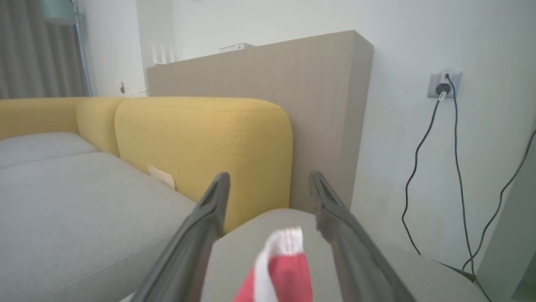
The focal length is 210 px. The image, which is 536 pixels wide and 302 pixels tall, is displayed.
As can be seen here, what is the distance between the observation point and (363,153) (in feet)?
2.977

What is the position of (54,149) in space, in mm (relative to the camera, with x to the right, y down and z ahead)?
(-1353, -67, 1229)

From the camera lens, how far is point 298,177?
0.839 metres

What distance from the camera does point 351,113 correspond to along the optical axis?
72.2 centimetres

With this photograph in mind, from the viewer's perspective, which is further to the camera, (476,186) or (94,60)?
(94,60)

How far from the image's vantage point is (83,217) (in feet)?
1.730

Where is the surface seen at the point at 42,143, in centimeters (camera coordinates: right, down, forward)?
(-161.0, -11.8, 138.1)

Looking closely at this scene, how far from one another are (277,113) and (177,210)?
0.448 metres

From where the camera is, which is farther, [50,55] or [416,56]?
[50,55]

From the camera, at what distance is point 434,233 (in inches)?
31.64

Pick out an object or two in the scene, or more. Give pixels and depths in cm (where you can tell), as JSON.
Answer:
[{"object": "garment", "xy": [284, 261]}, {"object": "wooden panel", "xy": [293, 84], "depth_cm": 77.3}, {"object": "yellow backrest", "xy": [201, 147], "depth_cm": 67.6}, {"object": "wall socket", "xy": [433, 86], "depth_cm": 70.5}]

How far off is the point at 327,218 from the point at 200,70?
1206mm

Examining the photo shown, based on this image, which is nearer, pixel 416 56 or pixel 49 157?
pixel 416 56

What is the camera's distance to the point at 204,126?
0.657m

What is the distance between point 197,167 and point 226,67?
53.8cm

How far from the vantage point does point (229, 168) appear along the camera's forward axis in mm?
612

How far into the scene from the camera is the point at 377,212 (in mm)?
928

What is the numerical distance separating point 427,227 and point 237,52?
43.17 inches
